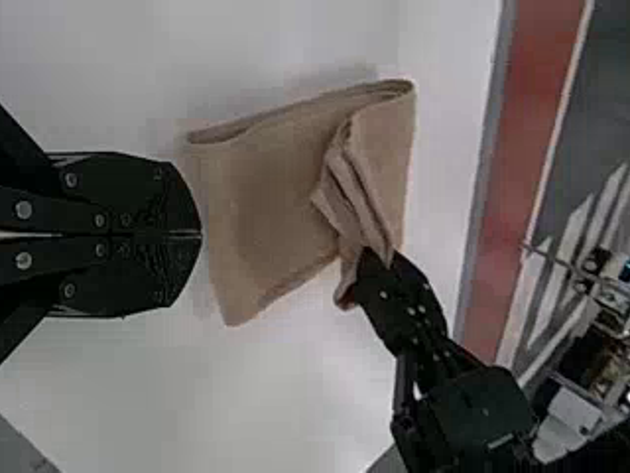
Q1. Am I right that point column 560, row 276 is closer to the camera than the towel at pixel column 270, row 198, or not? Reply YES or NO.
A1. NO

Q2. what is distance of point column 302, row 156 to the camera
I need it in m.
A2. 0.36 m

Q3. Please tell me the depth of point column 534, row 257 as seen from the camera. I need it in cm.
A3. 397 cm

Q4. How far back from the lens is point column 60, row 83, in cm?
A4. 25 cm

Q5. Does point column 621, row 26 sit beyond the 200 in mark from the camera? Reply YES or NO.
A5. NO

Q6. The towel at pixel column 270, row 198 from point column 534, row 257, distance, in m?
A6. 4.20 m

